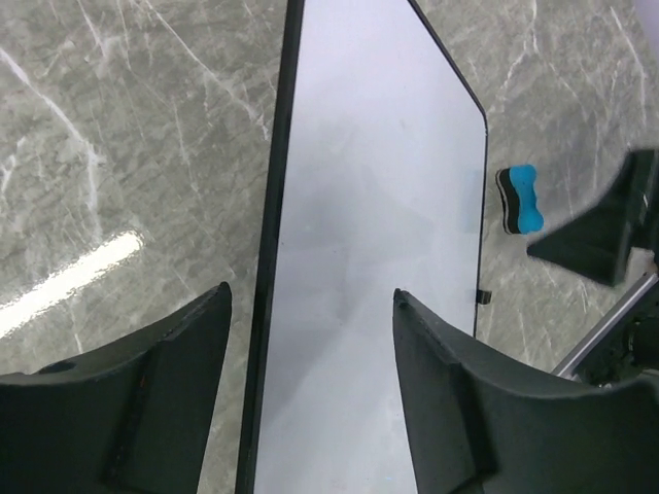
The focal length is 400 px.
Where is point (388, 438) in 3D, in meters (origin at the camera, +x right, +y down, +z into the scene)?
(0.037, 0.115, 0.243)

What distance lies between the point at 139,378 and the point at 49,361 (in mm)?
280

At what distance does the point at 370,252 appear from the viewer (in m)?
0.211

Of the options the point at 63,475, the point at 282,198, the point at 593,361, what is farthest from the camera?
the point at 593,361

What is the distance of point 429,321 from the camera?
10.9 cm

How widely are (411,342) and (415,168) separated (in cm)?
16.4

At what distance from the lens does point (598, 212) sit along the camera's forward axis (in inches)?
11.62

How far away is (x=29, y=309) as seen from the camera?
290mm

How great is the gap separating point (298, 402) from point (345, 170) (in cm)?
10.4

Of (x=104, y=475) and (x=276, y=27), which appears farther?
(x=276, y=27)

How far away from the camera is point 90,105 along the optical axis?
0.990 feet

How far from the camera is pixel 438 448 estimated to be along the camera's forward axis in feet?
0.285

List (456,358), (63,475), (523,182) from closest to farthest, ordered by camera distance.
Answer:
(63,475) < (456,358) < (523,182)

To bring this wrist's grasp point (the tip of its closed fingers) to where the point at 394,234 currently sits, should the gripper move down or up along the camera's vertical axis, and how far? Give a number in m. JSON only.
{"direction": "up", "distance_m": 0.027}

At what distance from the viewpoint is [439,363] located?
0.280 feet

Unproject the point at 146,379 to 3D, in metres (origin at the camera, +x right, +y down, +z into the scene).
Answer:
(-0.037, 0.026, 0.081)

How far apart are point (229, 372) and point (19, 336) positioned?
154mm

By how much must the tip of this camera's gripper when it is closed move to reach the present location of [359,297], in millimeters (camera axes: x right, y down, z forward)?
(22, 7, 54)

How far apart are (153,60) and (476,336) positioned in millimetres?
398

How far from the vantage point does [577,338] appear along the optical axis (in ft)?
1.569

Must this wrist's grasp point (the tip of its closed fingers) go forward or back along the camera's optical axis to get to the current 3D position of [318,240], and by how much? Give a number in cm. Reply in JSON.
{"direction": "forward", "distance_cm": 2.3}

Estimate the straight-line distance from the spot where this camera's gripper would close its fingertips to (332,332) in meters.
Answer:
0.041

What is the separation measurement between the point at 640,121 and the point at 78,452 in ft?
2.175

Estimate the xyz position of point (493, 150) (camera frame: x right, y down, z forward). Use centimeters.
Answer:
(17.8, -10.6, 43.2)

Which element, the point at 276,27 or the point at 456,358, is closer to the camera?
the point at 456,358

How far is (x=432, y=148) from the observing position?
11.07 inches

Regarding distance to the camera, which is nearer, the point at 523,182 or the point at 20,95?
the point at 20,95
